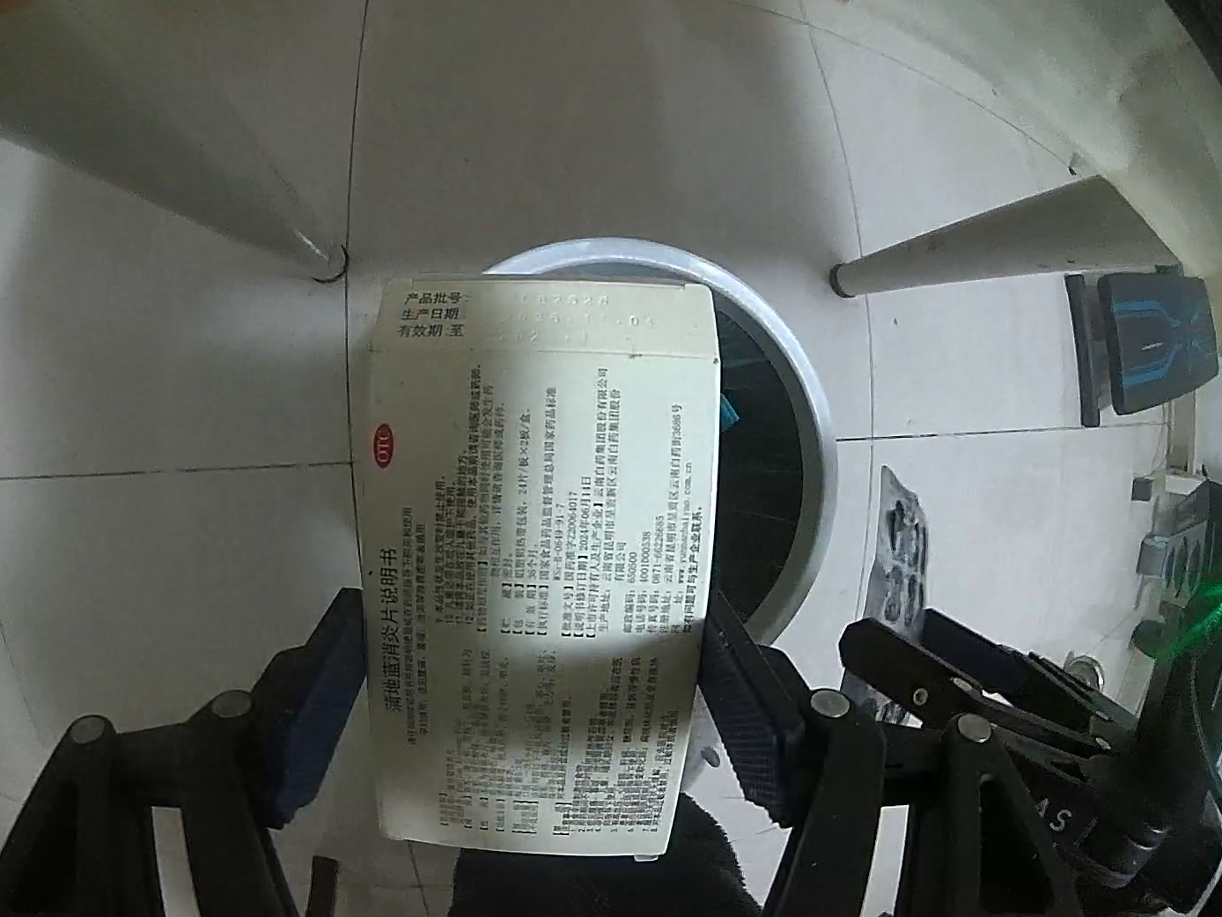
For my lab report, what is the width of the medicine box?
1. 3.7 cm
2. 7.2 cm
3. 1.9 cm
2.
If I'm looking through this camera, how far away is the medicine box?
1. 5.9 cm
2. 10.5 cm
2.
depth from camera for the white trash bin
1. 25.5 cm
2. 13.9 cm
1.
